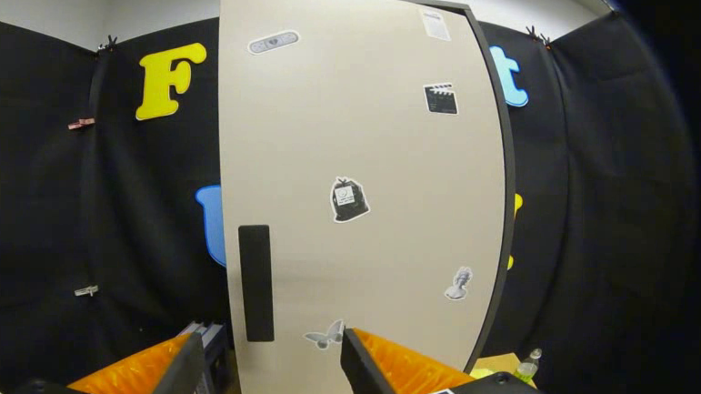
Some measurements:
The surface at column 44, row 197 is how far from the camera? about 57.3 cm
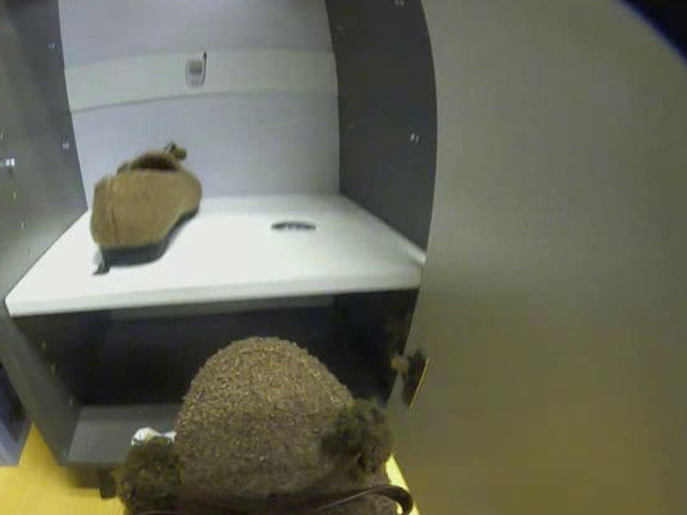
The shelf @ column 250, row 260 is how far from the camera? about 31.1 cm
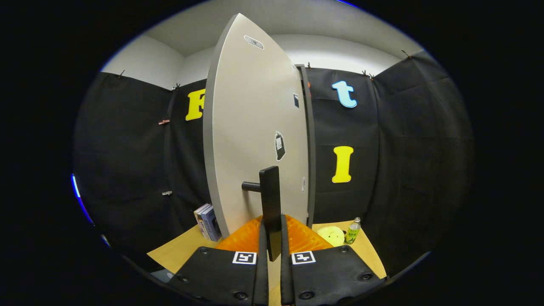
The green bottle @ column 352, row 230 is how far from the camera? about 54.8 cm
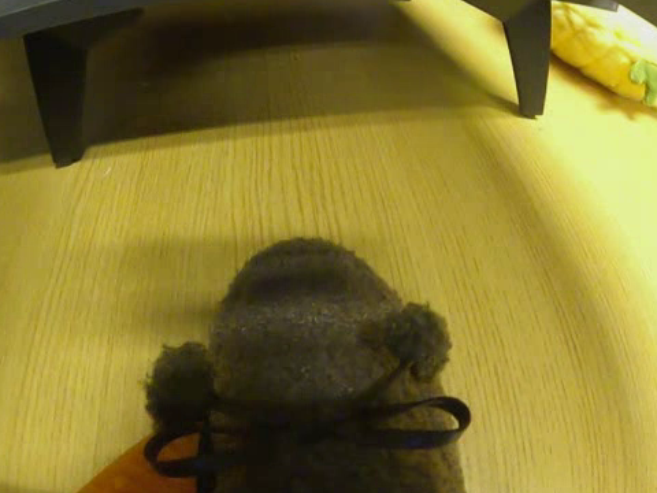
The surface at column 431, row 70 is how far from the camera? about 34.3 cm
